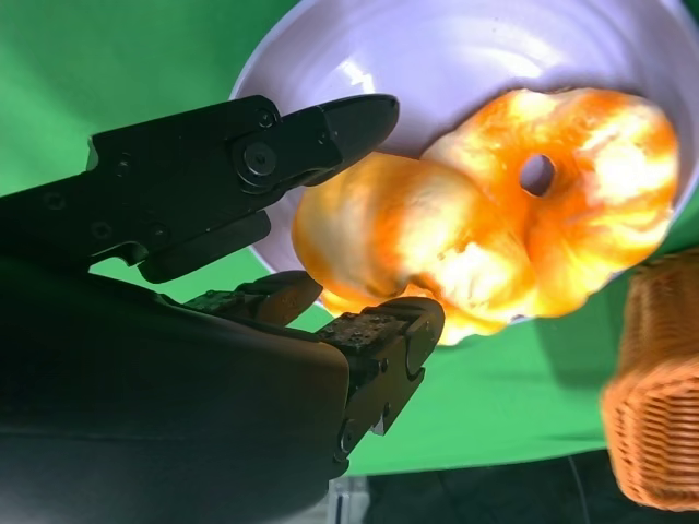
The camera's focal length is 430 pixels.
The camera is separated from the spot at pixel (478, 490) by 68.3 cm.
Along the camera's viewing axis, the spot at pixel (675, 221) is 21.5 cm out.
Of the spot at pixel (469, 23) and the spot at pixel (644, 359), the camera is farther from the spot at pixel (644, 359).
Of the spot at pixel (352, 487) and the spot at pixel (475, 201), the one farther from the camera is the spot at pixel (352, 487).
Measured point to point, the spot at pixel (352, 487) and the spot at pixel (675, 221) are 72.1 cm apart.
